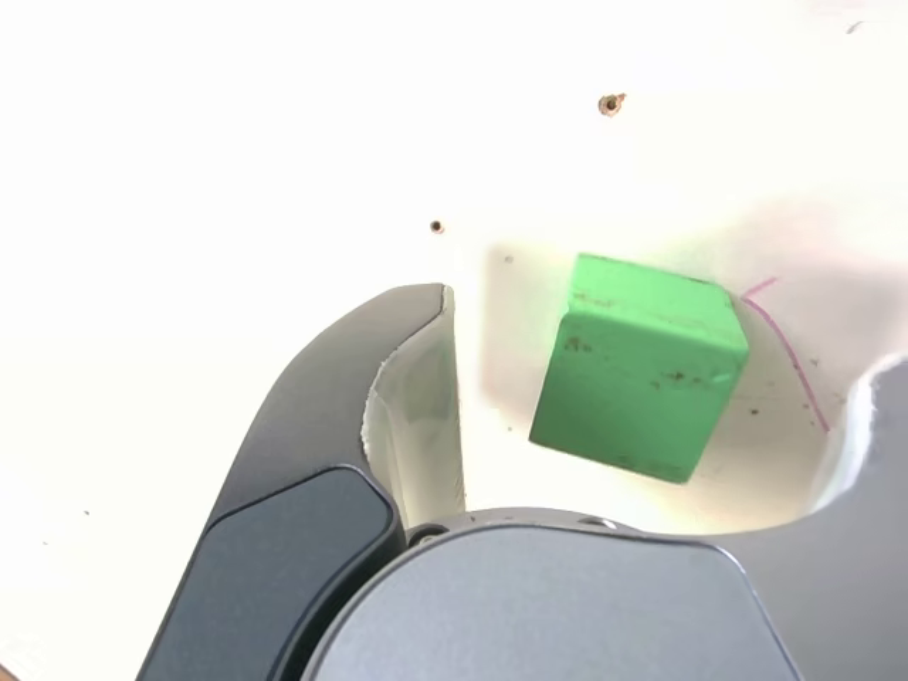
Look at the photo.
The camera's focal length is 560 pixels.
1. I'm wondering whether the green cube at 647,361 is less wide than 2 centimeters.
no
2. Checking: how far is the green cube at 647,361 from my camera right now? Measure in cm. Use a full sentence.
Along the camera's viewing axis, the green cube at 647,361 is 12.5 centimeters out.
